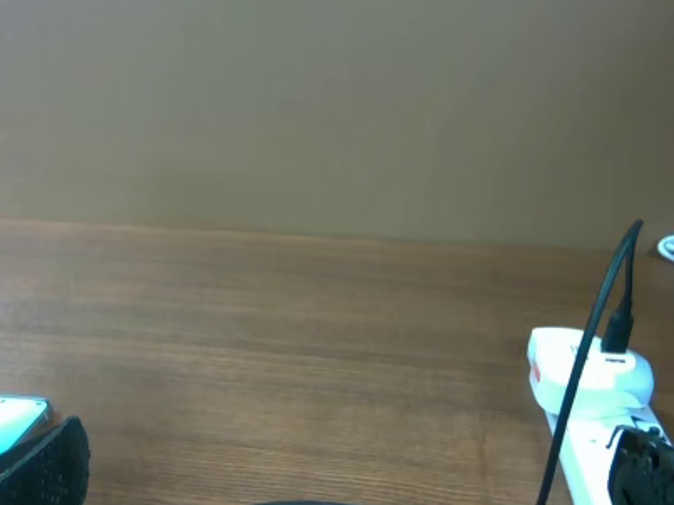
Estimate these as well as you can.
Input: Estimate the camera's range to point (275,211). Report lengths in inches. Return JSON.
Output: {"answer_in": 25.4}
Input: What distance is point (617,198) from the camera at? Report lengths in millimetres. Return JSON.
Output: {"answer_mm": 601}
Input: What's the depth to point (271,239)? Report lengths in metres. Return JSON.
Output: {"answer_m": 0.635}
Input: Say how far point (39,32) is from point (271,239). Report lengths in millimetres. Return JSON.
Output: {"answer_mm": 330}
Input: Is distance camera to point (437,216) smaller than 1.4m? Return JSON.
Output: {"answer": true}
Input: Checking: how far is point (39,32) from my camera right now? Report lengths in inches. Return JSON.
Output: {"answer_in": 22.9}
